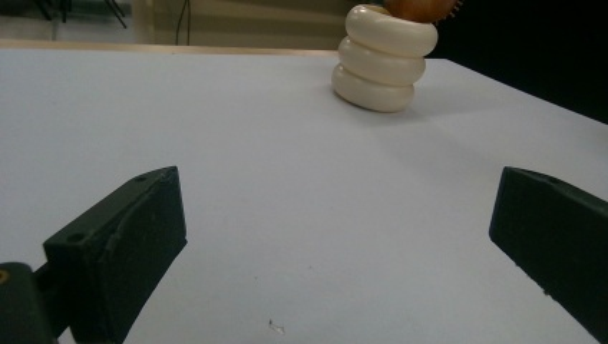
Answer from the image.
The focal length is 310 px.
(1) The spot at (353, 141) or the spot at (446, 295), farther from camera?
Options: the spot at (446, 295) | the spot at (353, 141)
Solution: the spot at (353, 141)
(2) The spot at (458, 308) or the spot at (30, 83), farther from camera?
Options: the spot at (30, 83) | the spot at (458, 308)
Solution: the spot at (30, 83)
(3) The spot at (343, 165) or the spot at (227, 75), farther from camera?
Options: the spot at (343, 165) | the spot at (227, 75)
Solution: the spot at (227, 75)
(4) For this image, is the cup at (385, 59) less than 8 in away from the camera?
Options: No | Yes
Solution: No
(5) Measure the cup at (385, 59) to the spot at (227, 75), straight line.
Options: 11.5 in | 7.2 in | 2.8 in | 4.5 in
Solution: 7.2 in
